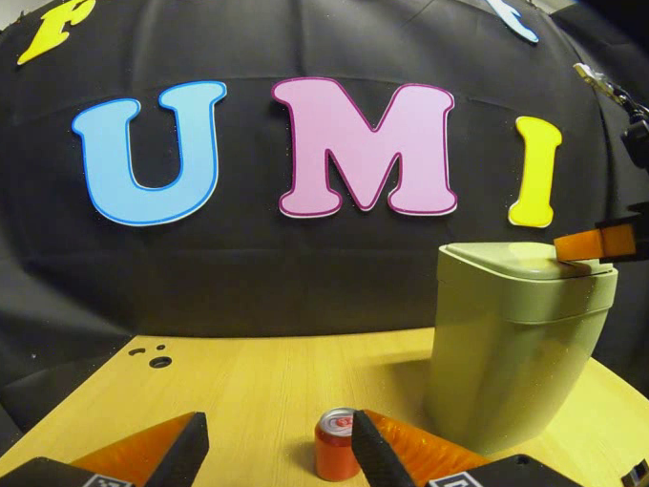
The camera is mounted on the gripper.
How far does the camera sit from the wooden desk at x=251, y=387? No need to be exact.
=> That's 48 cm.
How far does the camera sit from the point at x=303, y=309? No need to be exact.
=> That's 64 cm.
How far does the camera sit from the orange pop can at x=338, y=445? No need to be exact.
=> That's 25 cm.
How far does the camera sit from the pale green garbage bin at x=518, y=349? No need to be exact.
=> That's 23 cm.
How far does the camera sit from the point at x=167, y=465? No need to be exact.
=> That's 7 cm.
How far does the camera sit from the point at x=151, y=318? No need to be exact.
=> That's 60 cm.
